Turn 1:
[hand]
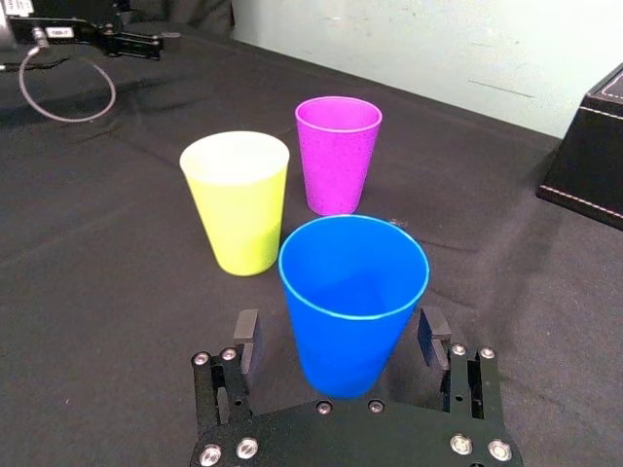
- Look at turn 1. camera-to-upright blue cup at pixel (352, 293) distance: 8 inches
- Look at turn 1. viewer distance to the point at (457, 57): 29 inches
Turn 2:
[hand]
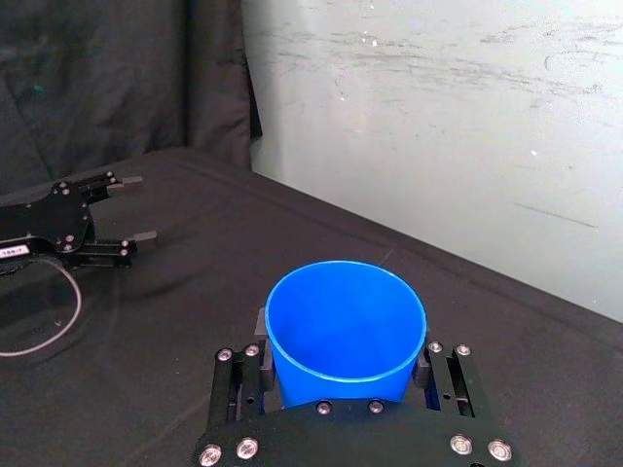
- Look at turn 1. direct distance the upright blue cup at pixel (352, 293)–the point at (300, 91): 16 inches
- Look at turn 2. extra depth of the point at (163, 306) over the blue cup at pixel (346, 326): 8 inches
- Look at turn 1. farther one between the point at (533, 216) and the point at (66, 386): the point at (533, 216)
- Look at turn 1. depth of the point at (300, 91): 21 inches
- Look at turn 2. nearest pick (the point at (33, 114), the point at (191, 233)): the point at (191, 233)
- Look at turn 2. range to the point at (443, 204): 29 inches
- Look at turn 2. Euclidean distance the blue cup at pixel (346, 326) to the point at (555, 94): 21 inches
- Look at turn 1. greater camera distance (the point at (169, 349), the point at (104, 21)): the point at (104, 21)
